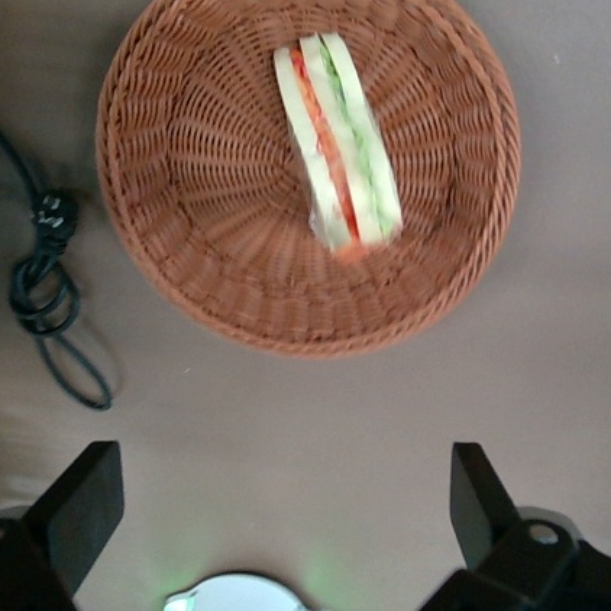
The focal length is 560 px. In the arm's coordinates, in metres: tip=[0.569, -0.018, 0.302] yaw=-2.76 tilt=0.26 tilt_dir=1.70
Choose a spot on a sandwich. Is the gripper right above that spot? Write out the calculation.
Sandwich: at (338, 144)
Going straight down, the gripper lands at: (331, 230)
Error right in the picture ≈ 0.003 m
Error up in the picture ≈ 0.044 m
Picture right, in the arm's axes = (cos(yaw), sin(yaw)) = (cos(-2.76), sin(-2.76)) = (-0.928, -0.372)
Picture up, in the arm's axes = (-sin(yaw), cos(yaw)) = (0.372, -0.928)
Move = error right × picture right + error up × picture up = 0.003 × (-0.928, -0.372) + 0.044 × (0.372, -0.928) = (0.014, -0.042) m
New position = tip + move = (0.569, -0.018) + (0.014, -0.042) = (0.583, -0.060) m
Length of the move = √(0.014² + (-0.042)²) = 0.044 m
Lined up (within 0.02 m)? 0.044 ≥ 0.02, so no
